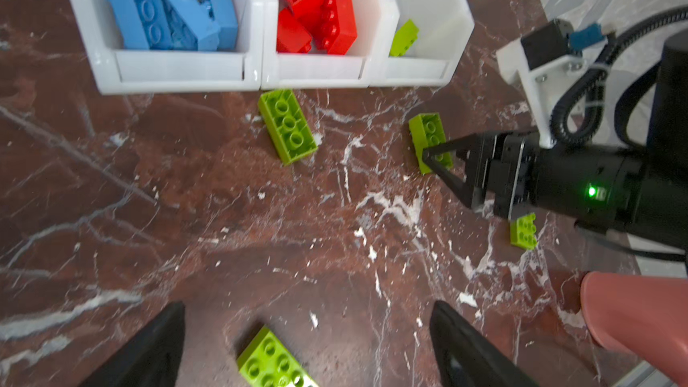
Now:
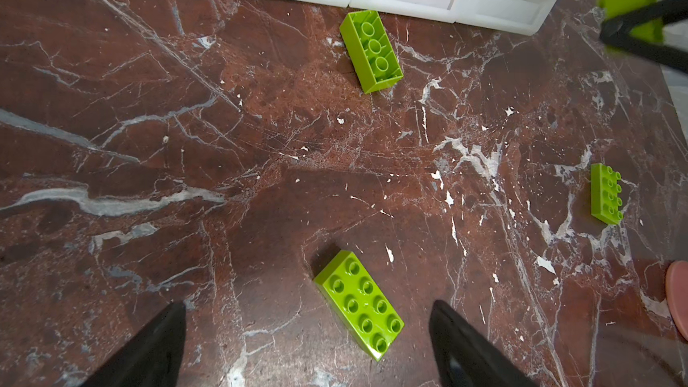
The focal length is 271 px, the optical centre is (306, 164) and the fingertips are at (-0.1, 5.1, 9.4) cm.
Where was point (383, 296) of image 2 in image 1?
[301, 369]
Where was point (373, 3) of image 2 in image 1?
[284, 84]
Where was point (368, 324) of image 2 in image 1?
out of view
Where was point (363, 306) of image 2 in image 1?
[280, 384]
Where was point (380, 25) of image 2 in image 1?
[294, 101]
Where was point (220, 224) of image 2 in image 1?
[137, 323]
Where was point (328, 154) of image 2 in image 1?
[249, 231]
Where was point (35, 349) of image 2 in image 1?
out of view
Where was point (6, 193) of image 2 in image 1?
out of view
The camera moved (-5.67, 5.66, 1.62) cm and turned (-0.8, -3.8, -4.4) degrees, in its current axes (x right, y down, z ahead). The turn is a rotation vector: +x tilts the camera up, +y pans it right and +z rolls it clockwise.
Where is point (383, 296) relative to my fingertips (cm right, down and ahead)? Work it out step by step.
Match in image 1: (301, 369)
Lens distortion: small
Corrected for the turn = (301, 369) rotated by (0.8, 3.8, 4.4) degrees = (304, 363)
Disparity in x = 304 - 383 = -79 px
Pixels from centre = 304 - 306 = -2 px
Depth = (focal length · move right - pixels from centre · move ahead) / disparity = (271 · (-5.67) - (-2) · 1.62) / (-79) = (-1536.57 - (-3.24)) / (-79) = -1533.33 / (-79) = 19.4 cm
Right of the camera ≈ 5.6 cm
Down from the camera ≈ 8.9 cm
From the fingertips = (right, down, depth) - fingertips = (5.6, 8.9, 19.4) - (-0.1, 5.1, 9.4) = (5.7, 3.8, 10.0) cm
Is that point where the fingertips would close? no
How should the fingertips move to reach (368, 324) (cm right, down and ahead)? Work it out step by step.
Match in image 1: out of view, so can't triangulate
Estimated depth ≈ 18.5 cm
Right of the camera ≈ 4.2 cm
Down from the camera ≈ 10.3 cm
From the fingertips = (right, down, depth) - fingertips = (4.2, 10.3, 18.5) - (-0.1, 5.1, 9.4) = (4.3, 5.2, 9.1) cm
Is that point where the fingertips would close? no
